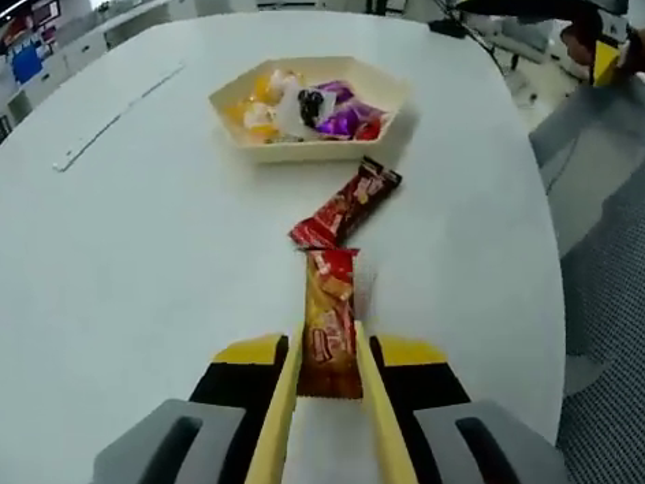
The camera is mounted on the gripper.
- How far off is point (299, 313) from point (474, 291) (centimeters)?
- 12.1 cm.
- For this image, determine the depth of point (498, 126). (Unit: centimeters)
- 29.1 cm.
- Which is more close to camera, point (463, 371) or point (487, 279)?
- Point (463, 371).
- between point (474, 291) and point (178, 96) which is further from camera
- Point (178, 96).
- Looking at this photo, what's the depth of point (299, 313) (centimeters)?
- 17.9 cm.
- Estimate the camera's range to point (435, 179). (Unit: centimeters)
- 23.9 cm.
